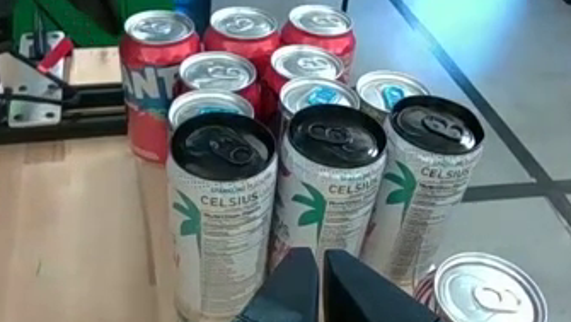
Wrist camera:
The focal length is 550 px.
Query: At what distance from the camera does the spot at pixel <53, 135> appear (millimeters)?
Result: 574 millimeters
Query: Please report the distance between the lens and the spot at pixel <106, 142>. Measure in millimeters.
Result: 583 millimeters
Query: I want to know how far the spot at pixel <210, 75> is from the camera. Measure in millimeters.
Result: 389 millimeters
